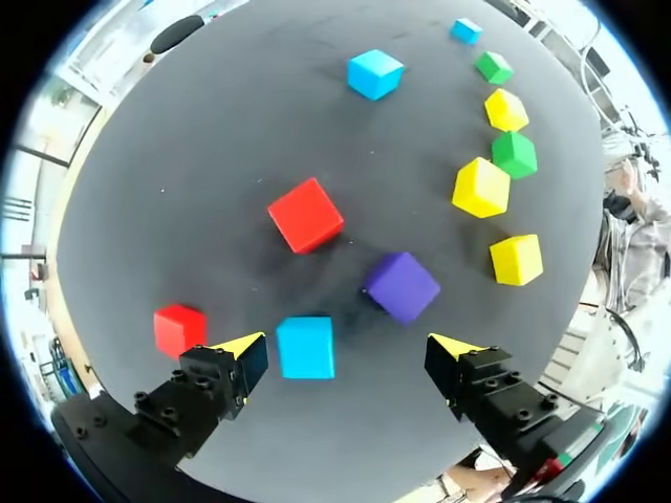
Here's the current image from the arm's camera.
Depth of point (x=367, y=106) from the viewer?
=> 5.7 in.
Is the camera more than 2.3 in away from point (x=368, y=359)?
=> Yes.
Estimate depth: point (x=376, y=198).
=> 5.6 in.
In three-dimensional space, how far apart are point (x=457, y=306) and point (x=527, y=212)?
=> 4.5 in.
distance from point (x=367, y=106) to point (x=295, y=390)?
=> 8.8 in.
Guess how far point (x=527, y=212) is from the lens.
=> 5.8 in.
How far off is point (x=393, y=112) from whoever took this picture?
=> 5.7 in.
